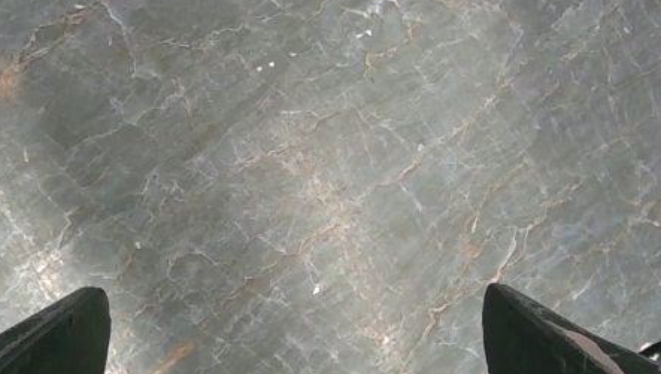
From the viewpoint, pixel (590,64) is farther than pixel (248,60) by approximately 8 centimeters.
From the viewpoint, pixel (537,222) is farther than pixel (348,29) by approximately 6 centimeters.
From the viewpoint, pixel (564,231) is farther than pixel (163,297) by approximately 9 centimeters.
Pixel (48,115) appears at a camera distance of 32 centimeters.
